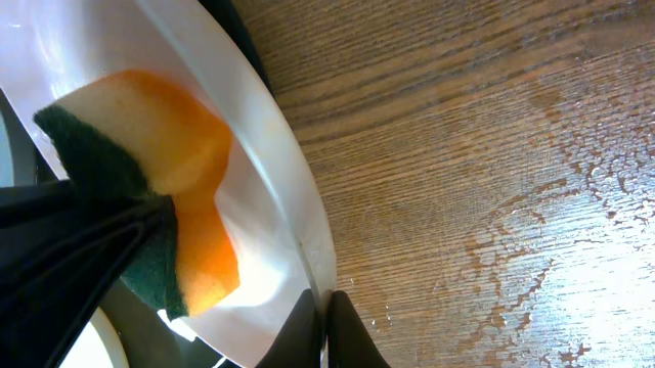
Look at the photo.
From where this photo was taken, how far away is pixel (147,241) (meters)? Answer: 0.120
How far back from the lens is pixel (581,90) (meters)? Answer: 0.139
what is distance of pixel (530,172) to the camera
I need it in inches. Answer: 5.9
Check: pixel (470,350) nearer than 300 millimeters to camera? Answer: yes
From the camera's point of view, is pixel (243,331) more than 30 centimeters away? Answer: no
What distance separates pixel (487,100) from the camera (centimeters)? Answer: 14.8
